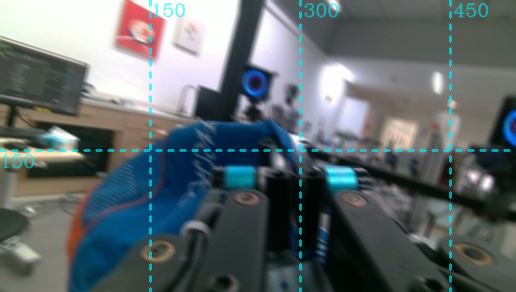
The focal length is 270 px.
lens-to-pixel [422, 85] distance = 16.4 ft
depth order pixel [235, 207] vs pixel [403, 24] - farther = pixel [403, 24]
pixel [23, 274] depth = 4.3 ft
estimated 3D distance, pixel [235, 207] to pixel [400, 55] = 20.0 ft
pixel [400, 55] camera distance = 17.0 ft
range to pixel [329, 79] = 20.1 ft
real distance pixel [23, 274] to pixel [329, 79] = 19.7 ft
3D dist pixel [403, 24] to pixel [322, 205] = 20.7 ft
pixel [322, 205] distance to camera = 0.3 ft
